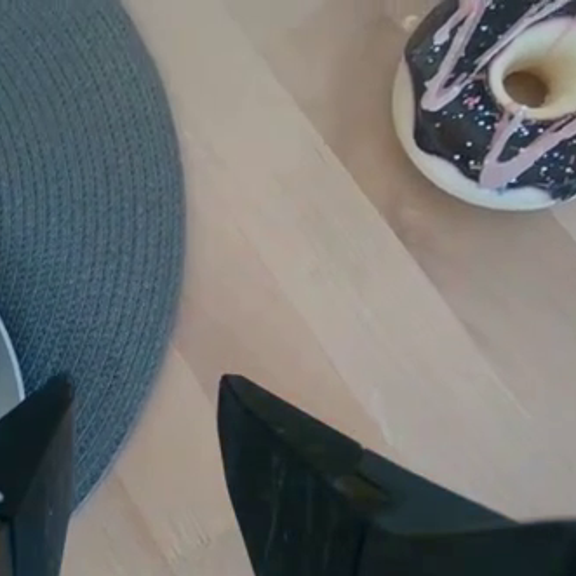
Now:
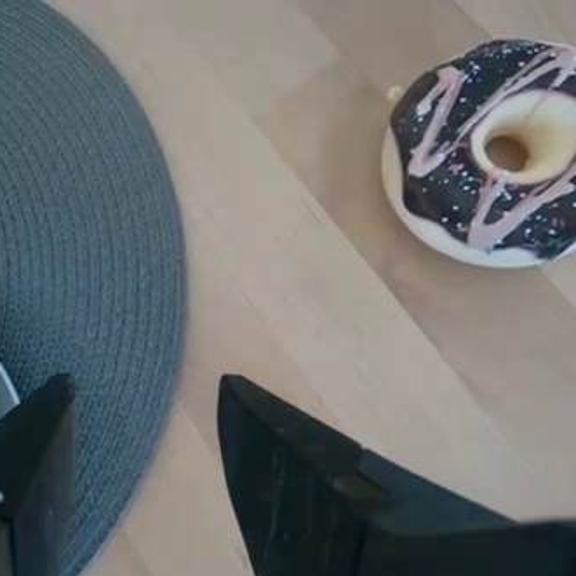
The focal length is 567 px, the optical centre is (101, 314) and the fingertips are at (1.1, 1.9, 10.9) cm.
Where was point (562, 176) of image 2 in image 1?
out of view
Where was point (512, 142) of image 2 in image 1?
[532, 76]
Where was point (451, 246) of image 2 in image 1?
[461, 186]
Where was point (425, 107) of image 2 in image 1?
[443, 36]
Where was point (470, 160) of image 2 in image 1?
[487, 94]
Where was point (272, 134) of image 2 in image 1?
[279, 69]
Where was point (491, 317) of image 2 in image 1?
[498, 261]
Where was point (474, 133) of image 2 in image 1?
[493, 64]
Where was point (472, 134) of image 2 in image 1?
[491, 66]
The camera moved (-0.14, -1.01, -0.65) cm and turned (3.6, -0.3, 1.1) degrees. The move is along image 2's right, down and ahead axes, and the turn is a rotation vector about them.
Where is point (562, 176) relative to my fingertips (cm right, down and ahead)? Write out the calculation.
Match in image 1: out of view, so can't triangulate
Depth by eye ~ 19.0 cm
Right of the camera ~ 15.7 cm
Down from the camera ~ -4.7 cm
From the fingertips = (right, down, depth) - fingertips = (15.7, -4.7, 19.0) - (1.1, 1.9, 10.9) = (14.6, -6.6, 8.1) cm
Between the fingers? no
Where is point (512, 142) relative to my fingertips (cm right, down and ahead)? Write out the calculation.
Match in image 1: (532, 76)
Lens distortion: small
Without the rotation = (532, 76) rotated by (-3.6, 0.3, -1.1) degrees = (522, 108)
Shift in y = 108 - 142 = -34 px
Pixels from centre = 108 - 314 = -206 px
Depth = (focal length * move down - pixels from centre * move ahead) / shift = (567 * (-1.01) - (-206) * (-0.65)) / (-34) = (-572.67 - 133.9) / (-34) = -706.57 / (-34) = 20.8 cm
Right of the camera ~ 15.3 cm
Down from the camera ~ -6.4 cm
From the fingertips = (right, down, depth) - fingertips = (15.3, -6.4, 20.8) - (1.1, 1.9, 10.9) = (14.2, -8.3, 9.9) cm
Between the fingers? no
